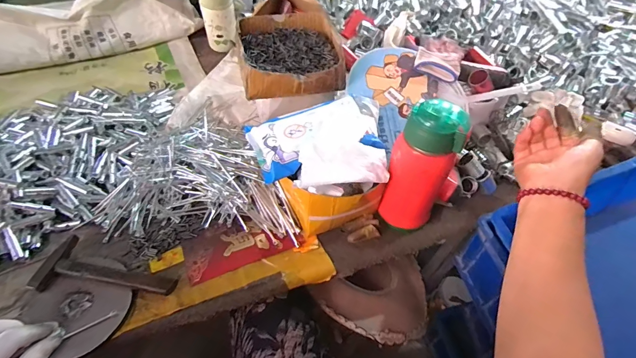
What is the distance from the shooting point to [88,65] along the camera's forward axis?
0.704 meters

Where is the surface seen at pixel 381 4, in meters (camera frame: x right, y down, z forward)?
(0.148, -0.408, 0.787)

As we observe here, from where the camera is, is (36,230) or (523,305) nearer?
(523,305)

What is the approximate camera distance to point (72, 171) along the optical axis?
526mm

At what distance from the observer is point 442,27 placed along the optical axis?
77.1 cm

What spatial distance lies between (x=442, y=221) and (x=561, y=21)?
0.628 m

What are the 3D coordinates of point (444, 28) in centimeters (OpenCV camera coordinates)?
(29.1, -34.6, 77.1)

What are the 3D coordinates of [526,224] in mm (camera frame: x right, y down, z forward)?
(240, 52, 386)

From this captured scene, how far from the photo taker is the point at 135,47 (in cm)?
74.7

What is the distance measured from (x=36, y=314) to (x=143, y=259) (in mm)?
128

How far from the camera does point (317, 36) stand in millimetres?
613

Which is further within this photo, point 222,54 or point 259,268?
point 222,54

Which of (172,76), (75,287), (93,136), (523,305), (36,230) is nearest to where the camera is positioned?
(523,305)

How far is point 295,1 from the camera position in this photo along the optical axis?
27.32 inches

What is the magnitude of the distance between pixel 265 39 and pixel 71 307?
1.618ft

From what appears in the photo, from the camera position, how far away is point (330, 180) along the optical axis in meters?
0.416

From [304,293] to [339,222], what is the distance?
0.461ft

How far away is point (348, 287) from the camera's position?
0.686 m

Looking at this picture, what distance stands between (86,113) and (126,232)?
245 millimetres

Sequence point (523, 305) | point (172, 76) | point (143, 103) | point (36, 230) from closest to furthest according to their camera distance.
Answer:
point (523, 305), point (36, 230), point (143, 103), point (172, 76)

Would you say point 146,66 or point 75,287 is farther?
point 146,66

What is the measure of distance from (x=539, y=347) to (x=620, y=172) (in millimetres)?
315

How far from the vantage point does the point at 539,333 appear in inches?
12.29
